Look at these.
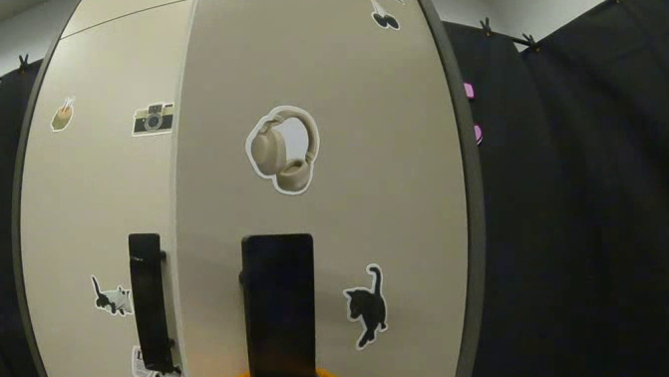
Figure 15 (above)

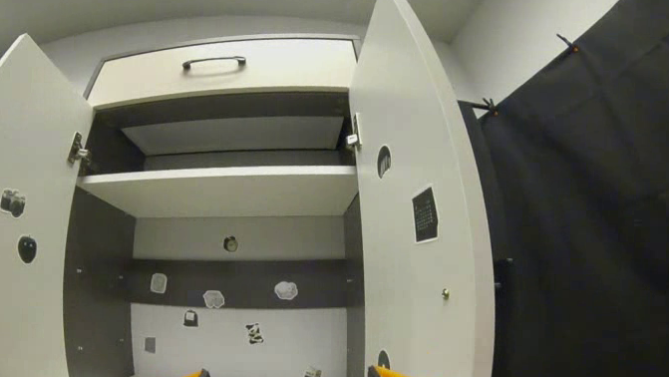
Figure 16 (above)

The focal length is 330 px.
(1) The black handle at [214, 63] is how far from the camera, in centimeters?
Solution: 59.9
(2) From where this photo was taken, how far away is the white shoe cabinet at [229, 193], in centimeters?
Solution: 61.2
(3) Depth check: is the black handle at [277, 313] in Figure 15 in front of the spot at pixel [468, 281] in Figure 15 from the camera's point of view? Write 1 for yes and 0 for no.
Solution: 1
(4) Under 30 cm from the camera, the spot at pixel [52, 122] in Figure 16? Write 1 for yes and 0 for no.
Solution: 0
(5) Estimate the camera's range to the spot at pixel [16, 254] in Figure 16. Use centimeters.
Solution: 29.0
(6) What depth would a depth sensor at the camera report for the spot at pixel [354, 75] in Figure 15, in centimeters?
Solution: 18.4
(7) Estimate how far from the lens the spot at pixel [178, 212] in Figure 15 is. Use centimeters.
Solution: 12.0
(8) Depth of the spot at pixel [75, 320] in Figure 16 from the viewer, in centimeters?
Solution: 41.6
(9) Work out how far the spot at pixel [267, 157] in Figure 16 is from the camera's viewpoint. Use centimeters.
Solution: 85.9
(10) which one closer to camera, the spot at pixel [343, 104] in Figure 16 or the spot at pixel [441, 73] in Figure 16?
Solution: spot at pixel [441, 73] in Figure 16
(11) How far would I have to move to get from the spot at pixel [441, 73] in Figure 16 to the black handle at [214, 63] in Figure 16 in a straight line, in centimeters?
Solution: 52.4
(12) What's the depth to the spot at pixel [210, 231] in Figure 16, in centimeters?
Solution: 79.1
